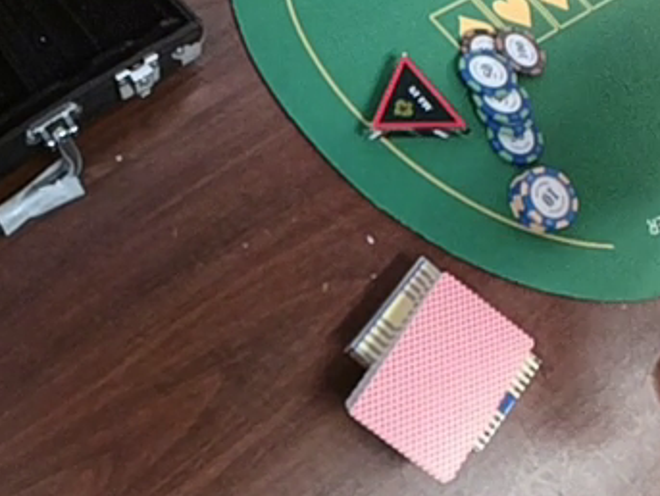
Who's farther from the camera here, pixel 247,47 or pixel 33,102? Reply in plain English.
Farther: pixel 247,47
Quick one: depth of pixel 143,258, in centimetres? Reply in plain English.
34.5 cm or so.
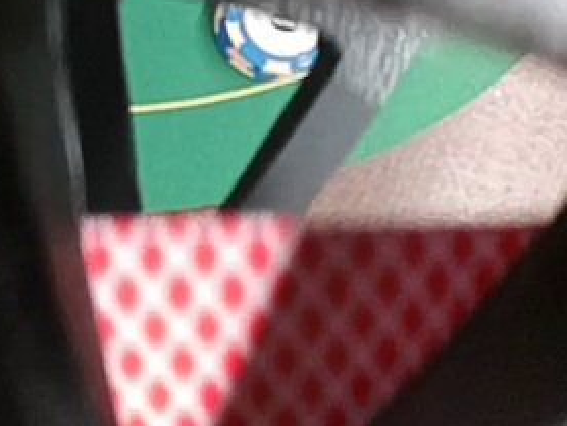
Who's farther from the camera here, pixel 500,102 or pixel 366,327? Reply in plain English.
Farther: pixel 500,102
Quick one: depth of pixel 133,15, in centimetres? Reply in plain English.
22.8 cm or so.
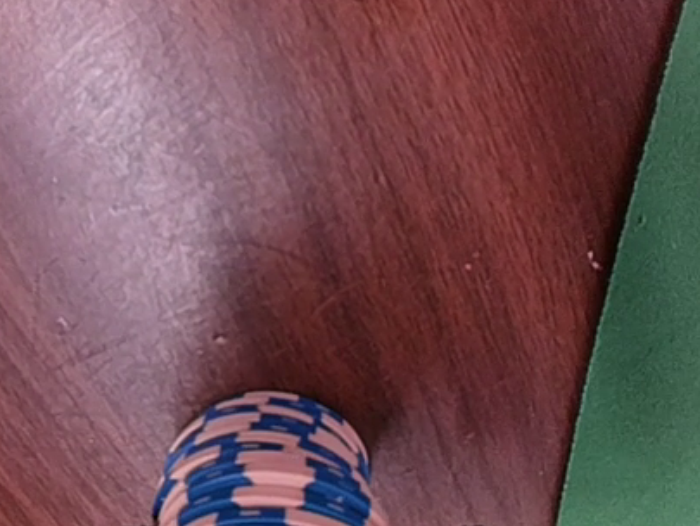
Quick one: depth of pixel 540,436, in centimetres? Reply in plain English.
11.4 cm or so.
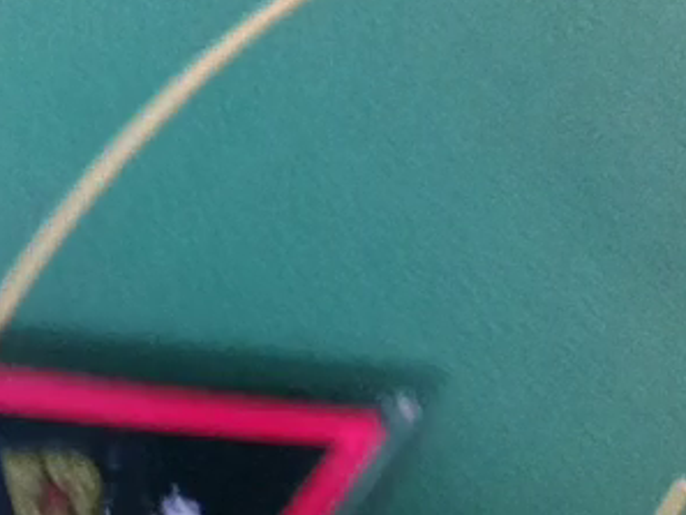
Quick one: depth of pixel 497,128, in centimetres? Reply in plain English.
11.2 cm or so.
